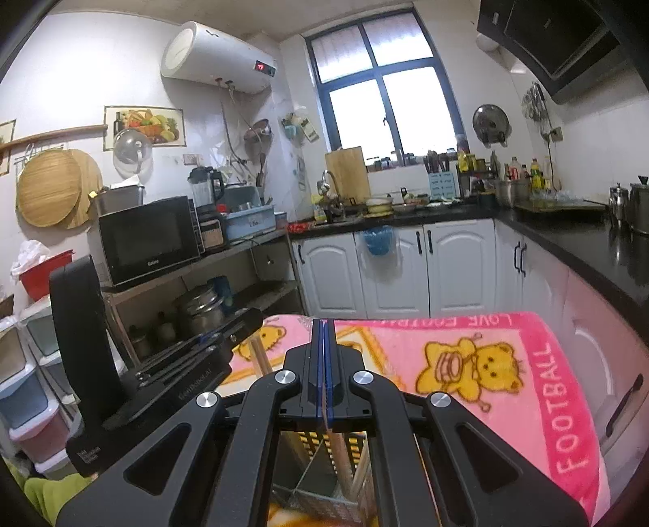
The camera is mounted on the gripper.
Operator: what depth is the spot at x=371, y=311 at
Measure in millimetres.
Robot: ~1570 mm
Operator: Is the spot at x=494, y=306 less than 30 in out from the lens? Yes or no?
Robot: no
